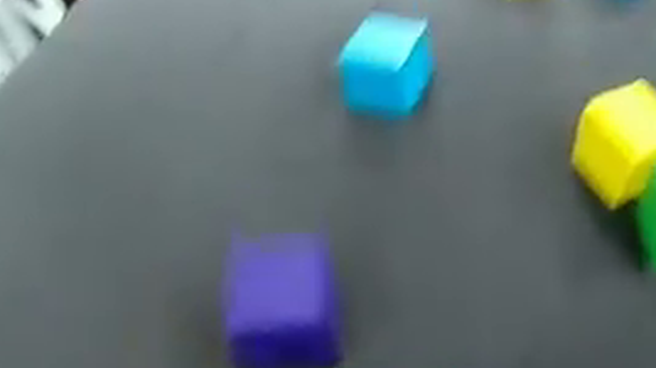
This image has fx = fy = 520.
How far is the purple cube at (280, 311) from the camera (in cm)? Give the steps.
True size ~ 4.2 cm
Edge pixels: (275, 236), (284, 366)
Apparent size = sqrt((284 - 275)**2 + (366 - 236)**2) = 130 px
Distance from the camera = focal length * true size / apparent size = 520 * 4.2 / 130 = 16.8 cm
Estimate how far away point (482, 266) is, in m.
0.184
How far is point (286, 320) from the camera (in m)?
0.149
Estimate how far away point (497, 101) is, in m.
0.229
